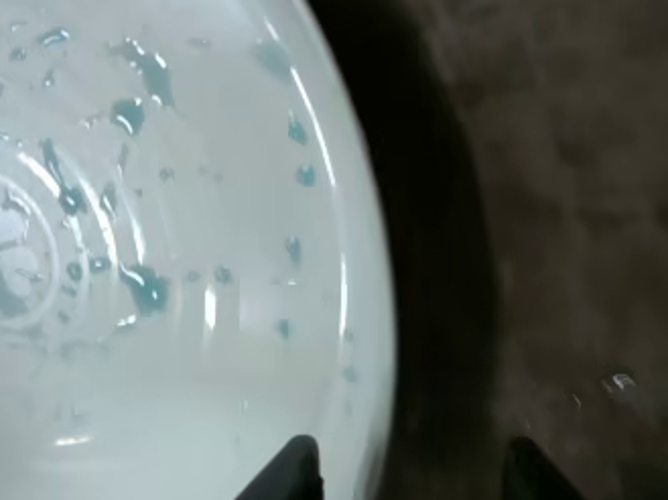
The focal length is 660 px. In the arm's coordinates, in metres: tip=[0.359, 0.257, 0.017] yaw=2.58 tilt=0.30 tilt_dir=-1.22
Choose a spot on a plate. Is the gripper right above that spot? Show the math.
Plate: at (82, 281)
Where the gripper would land: (443, 390)
Offset right in the image ≈ -0.071 m
Offset up in the image ≈ 0.015 m
Image right, in the arm's axes = (cos(yaw), sin(yaw)) = (cos(2.58), sin(2.58)) = (-0.846, 0.533)
Image up, in the arm's axes = (-sin(yaw), cos(yaw)) = (-0.533, -0.846)
Move = offset right × image right + offset up × image up = -0.071 × (-0.846, 0.533) + 0.015 × (-0.533, -0.846) = (0.052, -0.051) m
Goal = tip + move = (0.359, 0.257) + (0.052, -0.051) = (0.411, 0.206) m
Length of the move = √(0.052² + (-0.051)²) = 0.073 m
Lined up (within 0.02 m)? 0.073 ≥ 0.02, so no
